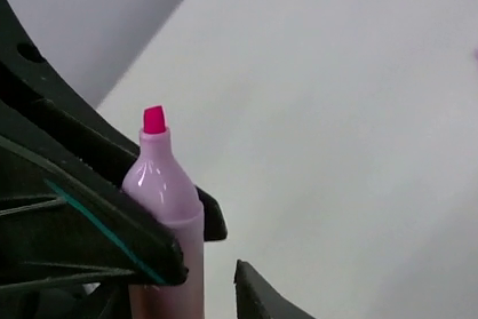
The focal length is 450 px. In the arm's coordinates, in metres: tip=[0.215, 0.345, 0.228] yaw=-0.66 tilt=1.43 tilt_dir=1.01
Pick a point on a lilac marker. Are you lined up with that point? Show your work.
Lilac marker: at (166, 312)
Where the gripper would land, going straight down: (185, 273)
Offset right in the picture ≈ 0.008 m (as if seen from straight overhead; perspective puts the point's pixel left of the landing spot)
Offset up in the picture ≈ -0.019 m
Picture right, in the arm's axes = (cos(yaw), sin(yaw)) = (cos(-0.66), sin(-0.66)) = (0.790, -0.613)
Picture up, in the arm's axes = (-sin(yaw), cos(yaw)) = (0.613, 0.790)
Move = offset right * picture right + offset up * picture up = 0.008 * (0.790, -0.613) + (-0.019) * (0.613, 0.790) = (-0.005, -0.020) m
New position = tip + move = (0.215, 0.345) + (-0.005, -0.020) = (0.210, 0.325) m
Distance to move = sqrt((-0.005)^2 + (-0.020)^2) = 0.021 m
Lined up (within 0.02 m)? 0.021 >= 0.02, so no
